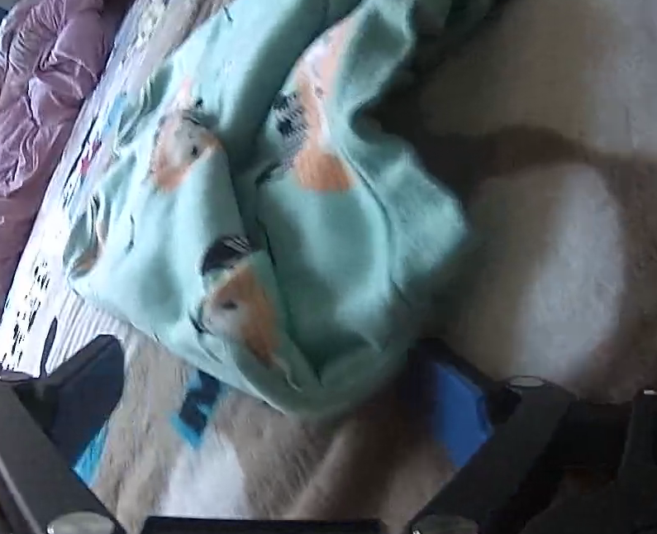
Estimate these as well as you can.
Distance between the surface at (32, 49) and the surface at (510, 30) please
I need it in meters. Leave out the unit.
1.597

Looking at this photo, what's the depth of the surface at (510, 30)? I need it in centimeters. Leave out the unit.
15.4

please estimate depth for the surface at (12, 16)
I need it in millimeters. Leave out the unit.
1424

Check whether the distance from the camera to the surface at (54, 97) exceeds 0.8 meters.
Yes

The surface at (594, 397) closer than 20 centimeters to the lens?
Yes

